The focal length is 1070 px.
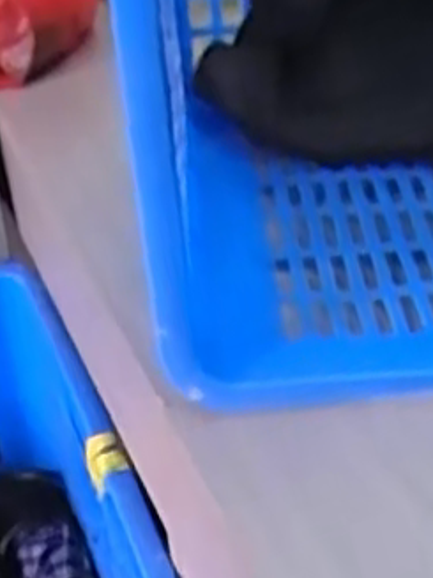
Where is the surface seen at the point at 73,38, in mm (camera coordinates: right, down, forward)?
(-113, -200, 905)

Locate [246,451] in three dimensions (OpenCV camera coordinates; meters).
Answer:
(0.015, 0.084, 0.545)

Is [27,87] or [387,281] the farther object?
[27,87]

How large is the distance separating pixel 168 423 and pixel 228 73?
0.25 m

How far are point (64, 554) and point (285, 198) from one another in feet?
1.27

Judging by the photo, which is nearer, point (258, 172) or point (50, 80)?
point (258, 172)

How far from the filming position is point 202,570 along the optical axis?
23.38 inches

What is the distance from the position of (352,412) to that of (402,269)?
11.7cm

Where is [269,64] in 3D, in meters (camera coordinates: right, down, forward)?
(0.034, -0.139, 0.686)

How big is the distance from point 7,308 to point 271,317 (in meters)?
0.36

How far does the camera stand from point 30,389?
93.2 centimetres

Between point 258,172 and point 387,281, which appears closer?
point 387,281

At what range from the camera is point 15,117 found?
2.886 ft

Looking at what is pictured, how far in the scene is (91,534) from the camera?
830 mm

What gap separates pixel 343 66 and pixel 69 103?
28.4 cm

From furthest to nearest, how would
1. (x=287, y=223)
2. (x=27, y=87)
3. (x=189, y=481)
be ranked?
(x=27, y=87) > (x=287, y=223) > (x=189, y=481)

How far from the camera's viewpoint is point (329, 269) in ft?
2.03

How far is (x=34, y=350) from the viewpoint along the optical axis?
2.990 feet

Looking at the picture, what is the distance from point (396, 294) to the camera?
594 millimetres

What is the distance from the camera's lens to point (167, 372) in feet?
1.74

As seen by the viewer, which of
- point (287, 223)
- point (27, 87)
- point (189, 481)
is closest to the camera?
point (189, 481)

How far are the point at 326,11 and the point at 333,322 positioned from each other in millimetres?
204

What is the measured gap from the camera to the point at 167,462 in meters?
0.58
